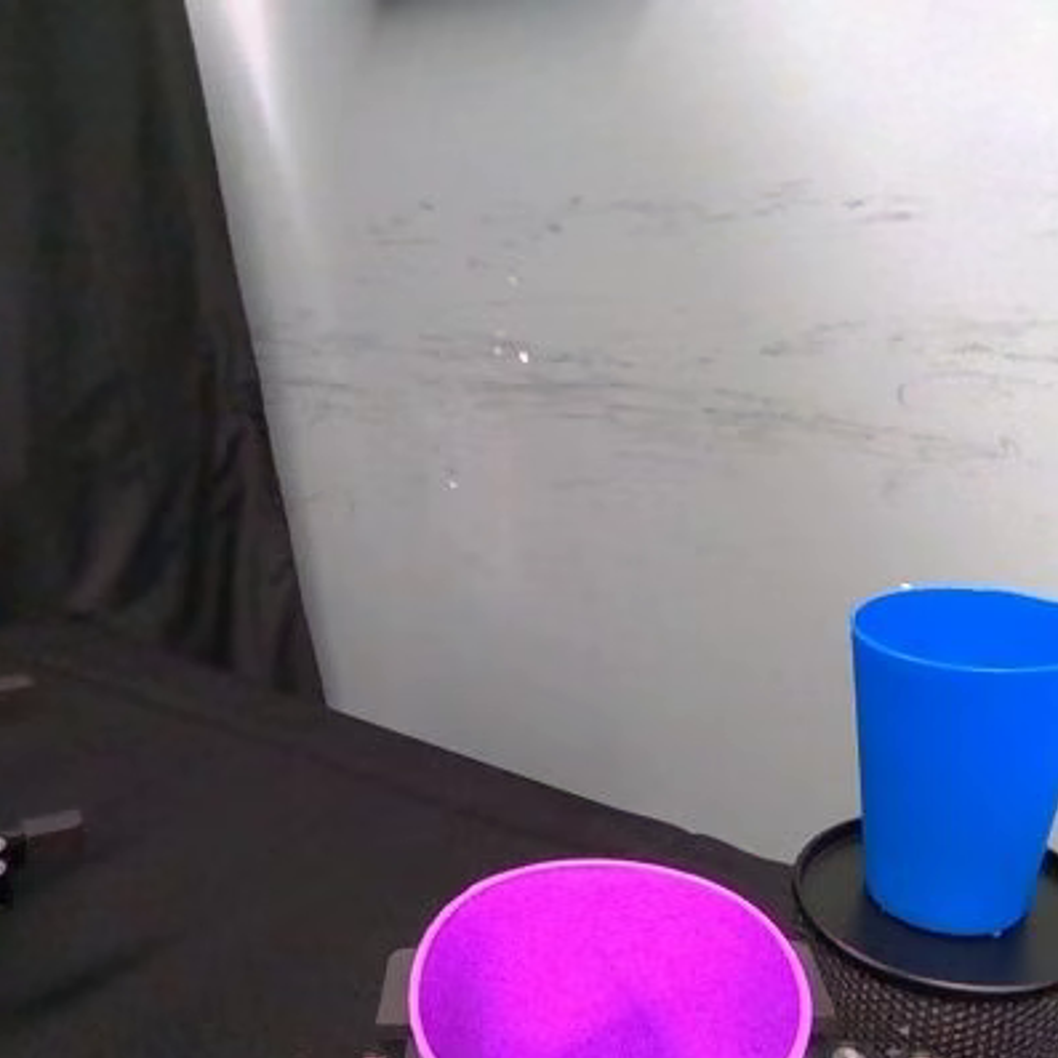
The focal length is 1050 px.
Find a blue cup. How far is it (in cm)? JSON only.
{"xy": [979, 680], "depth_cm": 25.0}
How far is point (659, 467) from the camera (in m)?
0.807
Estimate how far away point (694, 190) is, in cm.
71.9
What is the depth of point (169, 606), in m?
0.925
